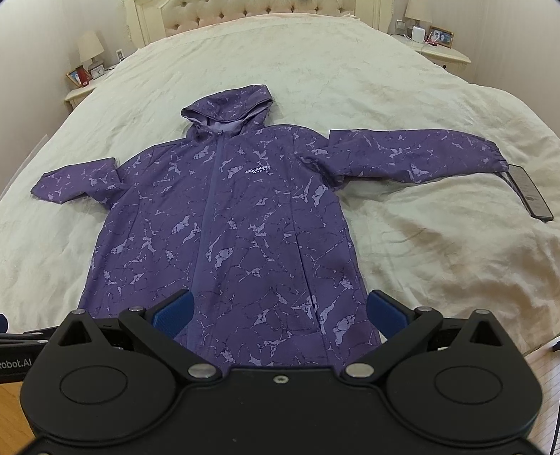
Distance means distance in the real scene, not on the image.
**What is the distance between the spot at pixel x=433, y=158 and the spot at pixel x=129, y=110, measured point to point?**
34.4 inches.

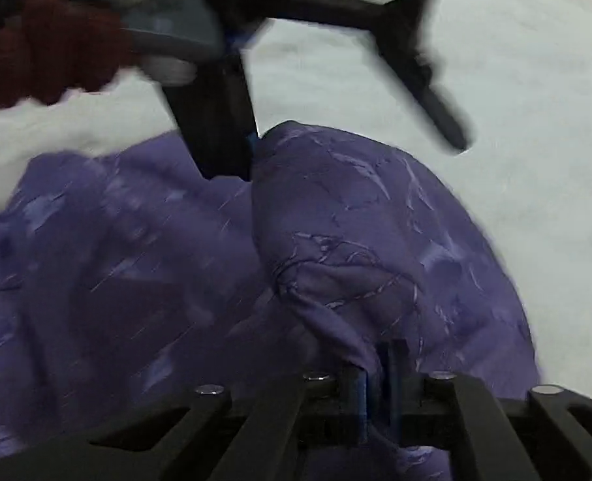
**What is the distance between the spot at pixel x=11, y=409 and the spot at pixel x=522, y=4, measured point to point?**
36.9 inches.

